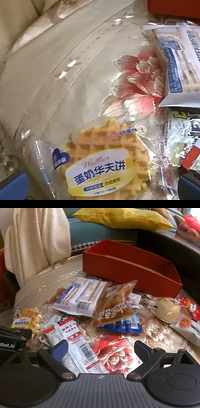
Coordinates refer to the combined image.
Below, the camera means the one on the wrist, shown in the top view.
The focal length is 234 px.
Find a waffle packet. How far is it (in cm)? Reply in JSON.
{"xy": [105, 170], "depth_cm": 18.4}
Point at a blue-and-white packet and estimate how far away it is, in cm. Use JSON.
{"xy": [199, 67], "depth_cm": 21.5}
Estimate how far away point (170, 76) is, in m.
0.209
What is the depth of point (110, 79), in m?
0.255
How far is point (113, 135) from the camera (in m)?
0.196
